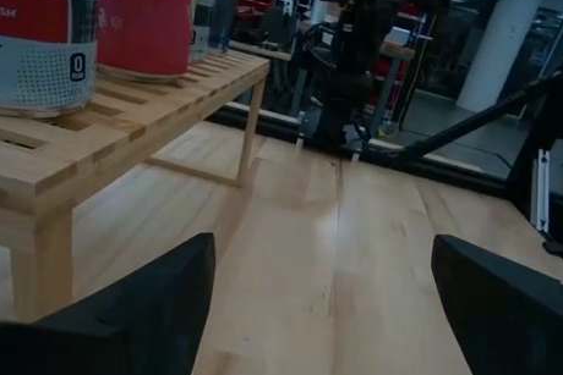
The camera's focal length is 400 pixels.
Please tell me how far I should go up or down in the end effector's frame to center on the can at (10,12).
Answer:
Up: 6.6 centimetres.
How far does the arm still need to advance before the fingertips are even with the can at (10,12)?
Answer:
5.4 centimetres.
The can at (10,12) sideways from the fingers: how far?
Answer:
Left: 11.0 centimetres.
